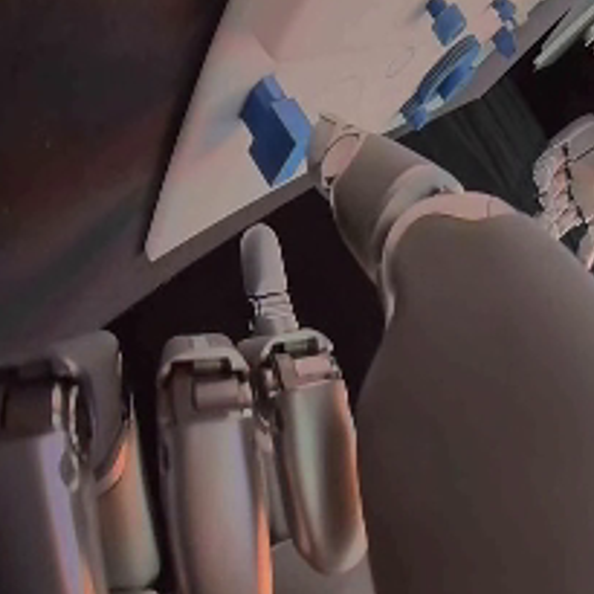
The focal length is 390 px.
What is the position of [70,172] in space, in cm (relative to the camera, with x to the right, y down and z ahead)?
(-6.8, -2.9, 10.6)

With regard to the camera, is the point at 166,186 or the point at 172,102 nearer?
the point at 172,102

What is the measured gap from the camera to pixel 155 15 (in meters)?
0.084

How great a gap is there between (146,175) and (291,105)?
0.187 feet

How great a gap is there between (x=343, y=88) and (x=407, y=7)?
0.211 ft

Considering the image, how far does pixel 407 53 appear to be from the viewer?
8.02 inches

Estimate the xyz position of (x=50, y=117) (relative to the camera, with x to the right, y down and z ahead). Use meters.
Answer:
(-0.062, -0.034, 0.085)

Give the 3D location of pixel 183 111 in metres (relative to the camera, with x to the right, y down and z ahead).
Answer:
(-0.040, -0.050, 0.126)

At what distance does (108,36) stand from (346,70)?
119 mm

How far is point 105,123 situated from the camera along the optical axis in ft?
0.335

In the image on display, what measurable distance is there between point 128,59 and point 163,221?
3.32 inches

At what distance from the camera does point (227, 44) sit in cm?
10.4

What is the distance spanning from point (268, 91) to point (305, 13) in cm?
4.3

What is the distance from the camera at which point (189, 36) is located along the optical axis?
0.325 ft

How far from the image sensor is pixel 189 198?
6.77 inches

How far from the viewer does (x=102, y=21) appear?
0.246ft

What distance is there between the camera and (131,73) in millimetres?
94

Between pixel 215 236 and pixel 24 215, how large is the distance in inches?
6.58

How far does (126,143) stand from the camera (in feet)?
0.381
